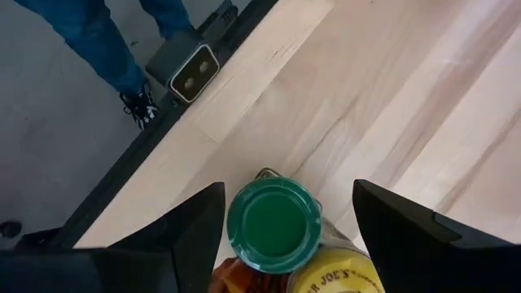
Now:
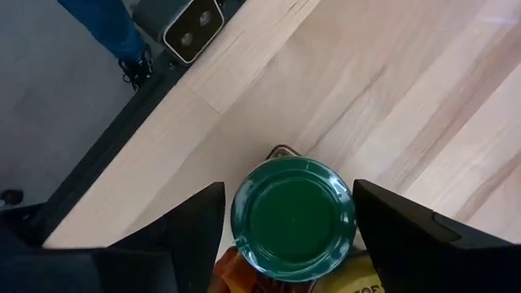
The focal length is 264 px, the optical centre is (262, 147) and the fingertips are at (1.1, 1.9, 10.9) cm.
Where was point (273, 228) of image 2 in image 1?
[260, 230]
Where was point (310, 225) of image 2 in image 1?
[287, 228]
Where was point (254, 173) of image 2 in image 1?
[244, 189]
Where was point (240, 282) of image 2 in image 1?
[236, 283]
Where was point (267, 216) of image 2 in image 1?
[254, 221]
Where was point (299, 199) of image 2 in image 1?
[278, 207]
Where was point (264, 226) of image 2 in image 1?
[252, 229]
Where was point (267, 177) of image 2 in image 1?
[253, 192]
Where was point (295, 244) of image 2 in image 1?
[277, 242]
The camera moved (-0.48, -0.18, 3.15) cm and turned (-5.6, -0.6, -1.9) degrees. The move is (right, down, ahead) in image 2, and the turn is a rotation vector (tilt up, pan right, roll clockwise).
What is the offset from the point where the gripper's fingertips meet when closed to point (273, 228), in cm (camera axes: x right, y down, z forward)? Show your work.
Match in image 1: (260, 230)
Lens distortion: small
With the camera's turn undone = (260, 230) rotated by (5.6, 0.6, 1.9) degrees = (261, 202)
Disparity in y = 202 - 228 = -26 px
Pixels from centre = 202 - 147 = 55 px
Depth = (focal length × move down - pixels from centre × move ahead) / disparity = (264 × (-0.18) - 55 × 3.15) / (-26) = (-47.52 - 173.25) / (-26) = -220.77 / (-26) = 8.5 cm
Right of the camera = (x - centre x) × depth / focal length = (273 - 262) × 8.5 / 264 = 0.4 cm
Down from the camera = (y - centre y) × depth / focal length = (228 - 147) × 8.5 / 264 = 2.6 cm
Offset = (right, down, depth) - fingertips = (0.4, 2.6, 8.5) - (1.1, 1.9, 10.9) = (-0.7, 0.7, -2.4) cm
Between the fingers? maybe
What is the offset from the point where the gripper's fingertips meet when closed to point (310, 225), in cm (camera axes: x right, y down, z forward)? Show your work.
Match in image 1: (287, 228)
Lens distortion: small
With the camera's turn undone = (287, 228) rotated by (5.6, 0.6, 1.9) degrees = (287, 201)
Disparity in y = 201 - 225 = -24 px
Pixels from centre = 201 - 147 = 54 px
Depth = (focal length × move down - pixels from centre × move ahead) / disparity = (264 × (-0.18) - 54 × 3.15) / (-24) = (-47.52 - 170.1) / (-24) = -217.62 / (-24) = 9.1 cm
Right of the camera = (x - centre x) × depth / focal length = (310 - 262) × 9.1 / 264 = 1.7 cm
Down from the camera = (y - centre y) × depth / focal length = (225 - 147) × 9.1 / 264 = 2.7 cm
Offset = (right, down, depth) - fingertips = (1.7, 2.7, 9.1) - (1.1, 1.9, 10.9) = (0.6, 0.8, -1.8) cm
Between the fingers? yes
